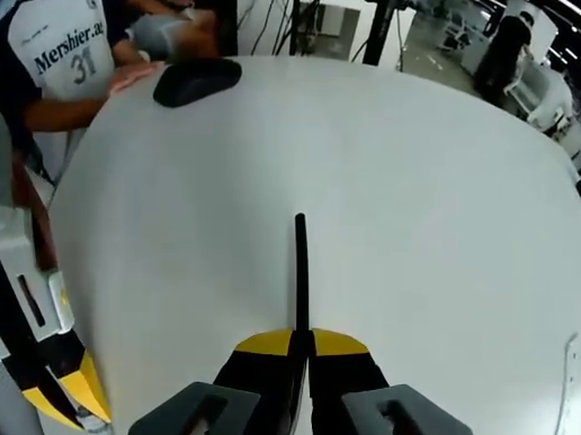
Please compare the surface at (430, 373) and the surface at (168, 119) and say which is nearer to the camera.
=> the surface at (430, 373)
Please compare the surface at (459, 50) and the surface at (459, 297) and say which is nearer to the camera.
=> the surface at (459, 297)
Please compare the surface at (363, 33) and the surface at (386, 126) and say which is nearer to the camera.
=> the surface at (386, 126)
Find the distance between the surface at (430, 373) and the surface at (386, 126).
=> 8.7 inches
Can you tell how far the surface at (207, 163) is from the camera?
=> 6.8 inches
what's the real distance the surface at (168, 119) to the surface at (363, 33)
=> 65.4 inches
